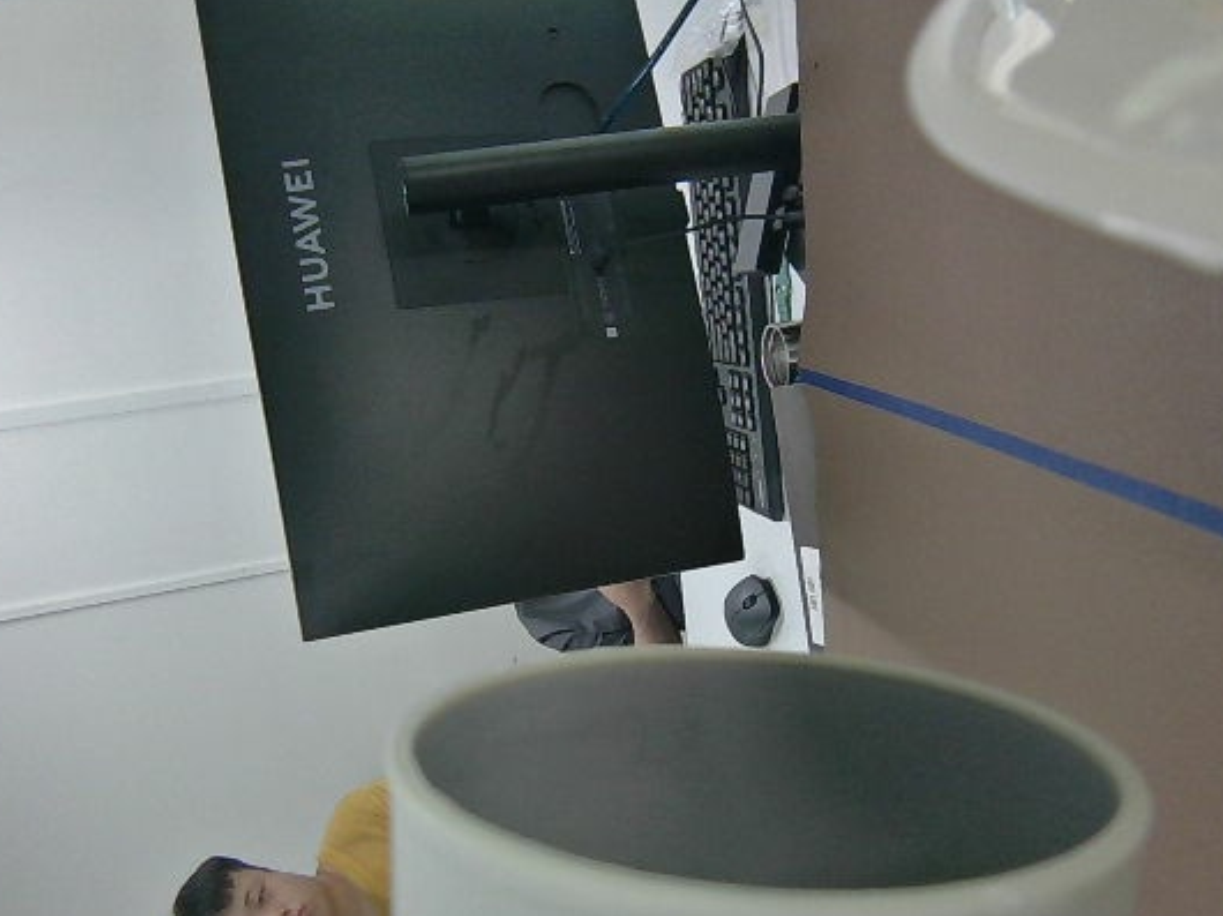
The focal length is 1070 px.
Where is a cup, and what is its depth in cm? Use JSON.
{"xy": [751, 841], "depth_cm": 15.1}
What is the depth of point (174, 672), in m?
2.551
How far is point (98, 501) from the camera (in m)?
2.406
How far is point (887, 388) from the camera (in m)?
0.596
